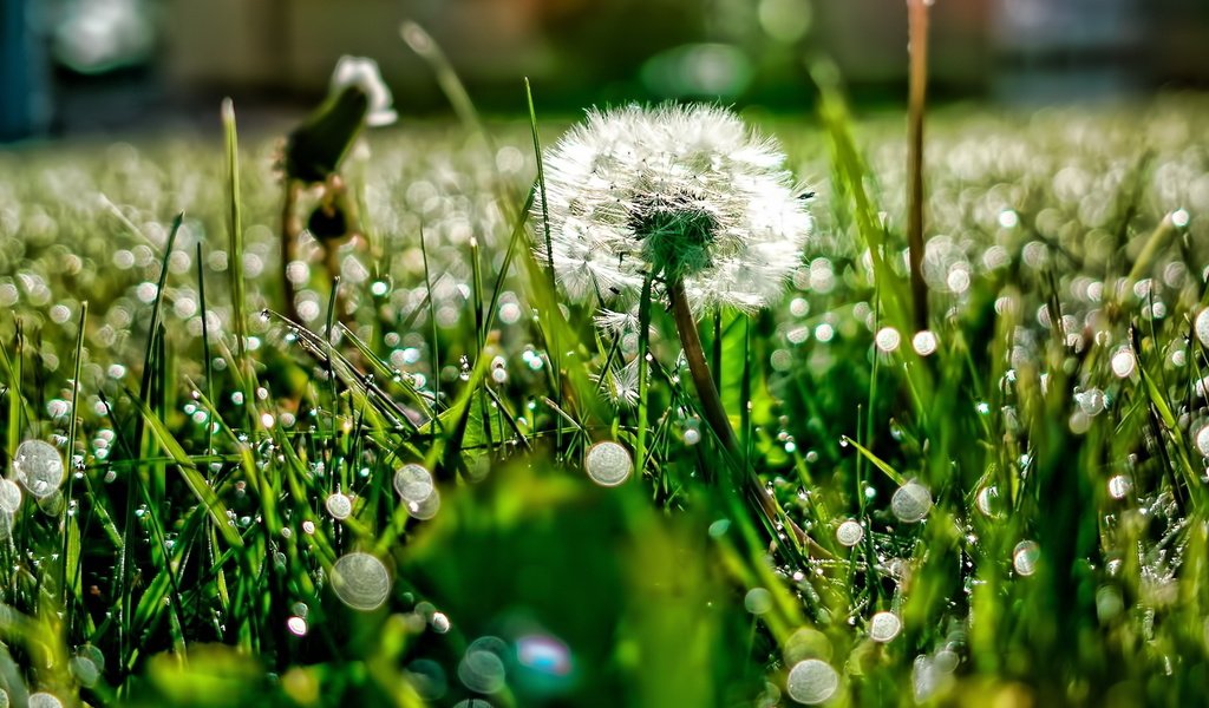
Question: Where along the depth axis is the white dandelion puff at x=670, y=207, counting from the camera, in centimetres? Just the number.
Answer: 27.9

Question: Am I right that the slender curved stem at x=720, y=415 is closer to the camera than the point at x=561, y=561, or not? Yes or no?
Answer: No.

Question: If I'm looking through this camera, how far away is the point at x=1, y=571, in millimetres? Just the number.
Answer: 270

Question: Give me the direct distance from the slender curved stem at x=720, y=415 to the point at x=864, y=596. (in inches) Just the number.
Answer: 1.4

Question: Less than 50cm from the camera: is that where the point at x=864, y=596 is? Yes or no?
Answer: Yes.

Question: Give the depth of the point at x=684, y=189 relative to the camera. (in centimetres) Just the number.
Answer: 28.1

